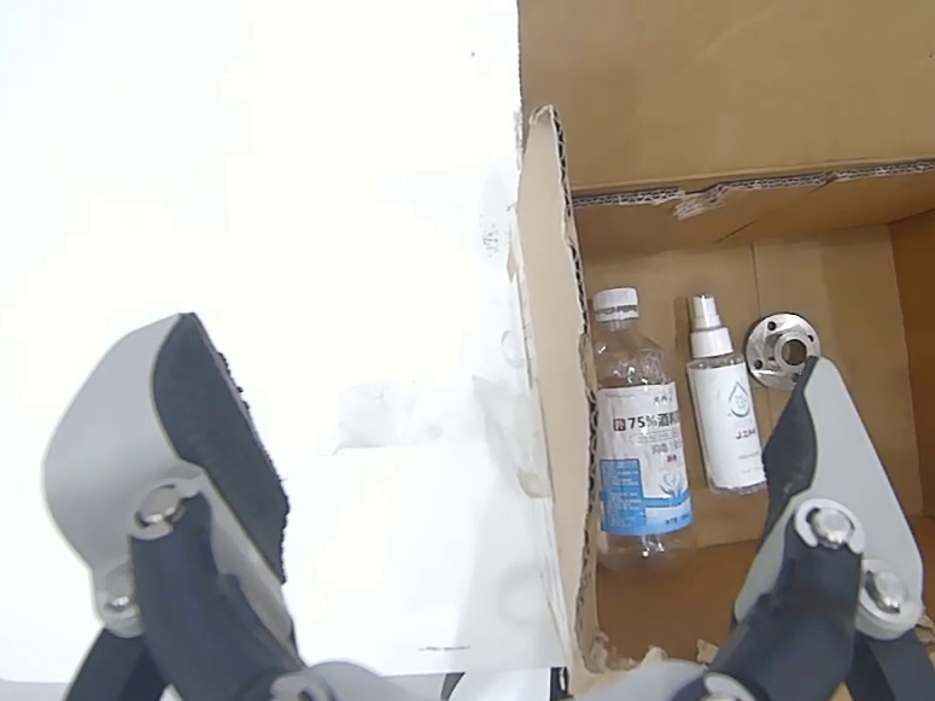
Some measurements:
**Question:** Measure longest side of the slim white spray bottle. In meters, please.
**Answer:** 0.140 metres

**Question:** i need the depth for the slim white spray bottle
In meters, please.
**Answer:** 0.396 metres

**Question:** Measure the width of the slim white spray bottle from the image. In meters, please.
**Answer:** 0.040 metres

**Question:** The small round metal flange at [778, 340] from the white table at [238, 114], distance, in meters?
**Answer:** 0.425 metres

